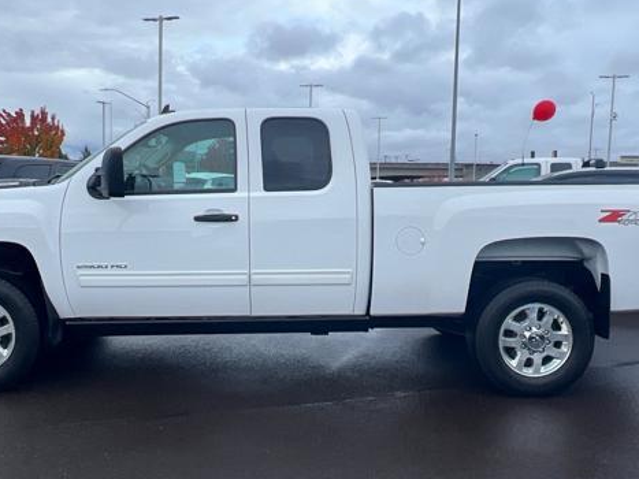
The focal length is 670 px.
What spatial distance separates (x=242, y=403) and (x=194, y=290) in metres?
0.89

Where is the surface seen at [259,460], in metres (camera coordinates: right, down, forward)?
(-0.35, 1.30, 3.93)

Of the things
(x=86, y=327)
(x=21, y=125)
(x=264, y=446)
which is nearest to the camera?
(x=264, y=446)

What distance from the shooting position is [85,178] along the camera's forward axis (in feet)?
15.5

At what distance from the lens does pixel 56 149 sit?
196 ft

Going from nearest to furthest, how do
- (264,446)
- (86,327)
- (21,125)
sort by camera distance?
(264,446) < (86,327) < (21,125)

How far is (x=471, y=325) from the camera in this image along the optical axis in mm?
5186

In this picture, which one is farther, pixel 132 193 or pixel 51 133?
pixel 51 133

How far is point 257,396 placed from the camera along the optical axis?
5.02m

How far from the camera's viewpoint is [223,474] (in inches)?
148

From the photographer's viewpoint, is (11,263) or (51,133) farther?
(51,133)

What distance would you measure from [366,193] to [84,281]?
2105mm

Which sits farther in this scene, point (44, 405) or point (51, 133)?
point (51, 133)

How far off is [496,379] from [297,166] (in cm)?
217

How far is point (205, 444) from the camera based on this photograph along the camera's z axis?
414 cm

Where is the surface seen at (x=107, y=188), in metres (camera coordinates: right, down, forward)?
(-1.45, -0.35, 4.51)

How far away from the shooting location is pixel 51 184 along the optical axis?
4.83m

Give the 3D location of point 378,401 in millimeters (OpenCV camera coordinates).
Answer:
(430, 1192, 4965)

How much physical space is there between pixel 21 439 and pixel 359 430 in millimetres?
2141

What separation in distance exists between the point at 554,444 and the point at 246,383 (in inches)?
89.9

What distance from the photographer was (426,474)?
3824mm

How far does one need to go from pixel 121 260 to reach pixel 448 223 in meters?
2.34

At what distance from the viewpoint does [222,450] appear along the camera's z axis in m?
4.05
